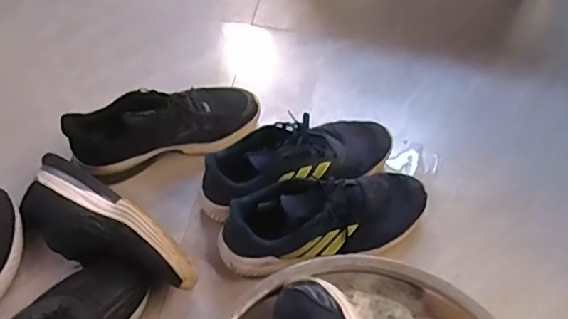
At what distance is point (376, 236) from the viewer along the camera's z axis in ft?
2.429

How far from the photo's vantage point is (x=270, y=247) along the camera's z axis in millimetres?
695

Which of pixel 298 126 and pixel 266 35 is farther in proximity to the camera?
pixel 266 35

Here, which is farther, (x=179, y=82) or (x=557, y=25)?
(x=557, y=25)

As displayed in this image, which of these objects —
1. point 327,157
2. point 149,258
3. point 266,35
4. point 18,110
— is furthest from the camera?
point 266,35

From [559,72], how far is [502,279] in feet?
1.634

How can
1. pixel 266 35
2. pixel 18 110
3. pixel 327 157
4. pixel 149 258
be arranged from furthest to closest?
pixel 266 35, pixel 18 110, pixel 327 157, pixel 149 258

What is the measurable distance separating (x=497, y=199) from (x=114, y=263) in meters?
0.564

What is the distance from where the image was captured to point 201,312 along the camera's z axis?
72.1 cm

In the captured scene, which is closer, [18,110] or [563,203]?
[563,203]

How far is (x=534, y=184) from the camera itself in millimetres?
826

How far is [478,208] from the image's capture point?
814mm

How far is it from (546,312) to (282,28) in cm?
65.0

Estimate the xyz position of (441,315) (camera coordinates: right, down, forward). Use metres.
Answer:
(0.194, 0.191, 0.662)

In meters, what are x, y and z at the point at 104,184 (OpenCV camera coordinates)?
(-0.272, 0.037, 0.814)

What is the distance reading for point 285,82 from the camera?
0.945 meters

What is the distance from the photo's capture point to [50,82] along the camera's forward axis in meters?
0.934

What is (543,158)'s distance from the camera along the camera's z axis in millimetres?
849

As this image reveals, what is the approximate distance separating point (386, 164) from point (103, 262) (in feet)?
1.441

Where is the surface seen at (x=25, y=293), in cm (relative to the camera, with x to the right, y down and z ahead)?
(-35.1, 18.1, 73.1)

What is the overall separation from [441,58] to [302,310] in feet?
1.997

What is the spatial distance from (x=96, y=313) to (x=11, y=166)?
0.411 meters

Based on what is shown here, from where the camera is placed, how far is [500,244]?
2.562 ft
